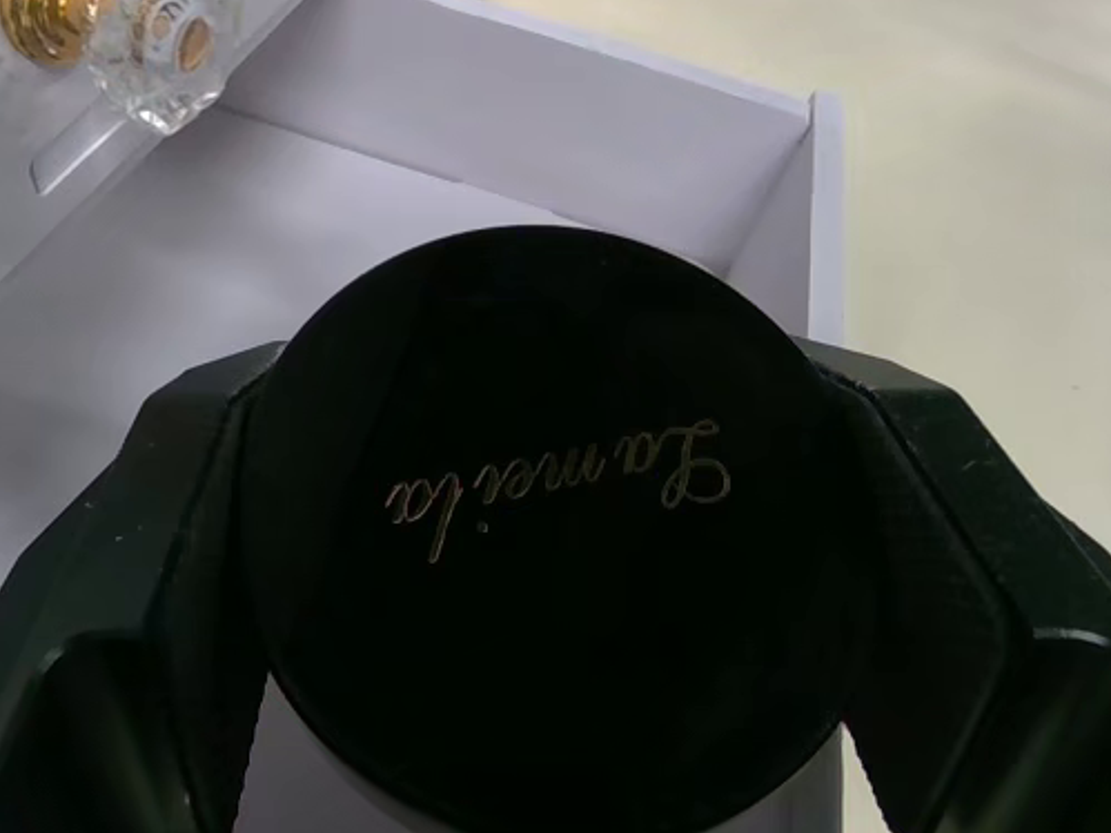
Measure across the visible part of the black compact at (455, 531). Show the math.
True size: about 7.4 cm
Endpoints: (47, 531), (1078, 531)
Size in pixels = 1078 - 47 = 1031 px
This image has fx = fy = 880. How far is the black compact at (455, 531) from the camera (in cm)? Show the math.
Distance from the camera = focal length * true size / size in pixels = 880 * 7.4 / 1031 = 6.3 cm
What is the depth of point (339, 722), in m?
0.06
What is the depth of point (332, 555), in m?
0.07
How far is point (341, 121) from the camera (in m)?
0.19
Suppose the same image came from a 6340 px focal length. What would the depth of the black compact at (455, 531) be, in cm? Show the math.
Distance from the camera = focal length * true size / size in pixels = 6340 * 7.4 / 1031 = 45.5 cm
